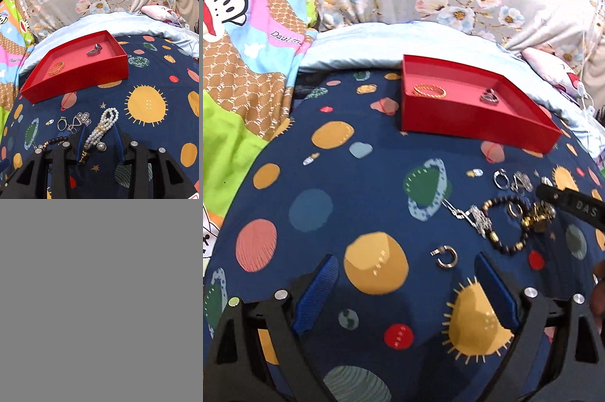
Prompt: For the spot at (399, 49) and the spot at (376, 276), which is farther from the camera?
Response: The spot at (399, 49)

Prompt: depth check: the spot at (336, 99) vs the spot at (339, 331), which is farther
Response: The spot at (336, 99)

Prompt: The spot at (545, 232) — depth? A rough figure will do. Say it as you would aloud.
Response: One hundred sixty-two millimetres

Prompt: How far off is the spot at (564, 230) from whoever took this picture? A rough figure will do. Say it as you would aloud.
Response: One hundred sixty-seven millimetres

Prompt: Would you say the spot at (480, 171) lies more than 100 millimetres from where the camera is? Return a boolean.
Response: True

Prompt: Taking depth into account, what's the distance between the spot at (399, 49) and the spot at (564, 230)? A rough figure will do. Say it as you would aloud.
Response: Five hundred twenty-seven millimetres

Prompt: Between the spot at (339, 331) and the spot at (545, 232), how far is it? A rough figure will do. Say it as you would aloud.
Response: Two hundred twelve millimetres

